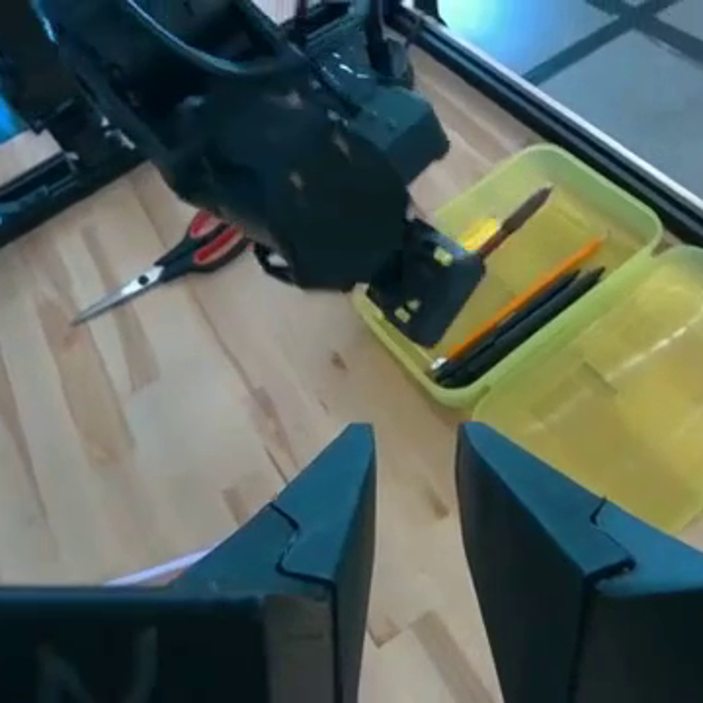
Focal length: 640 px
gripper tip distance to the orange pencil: 441 millimeters.
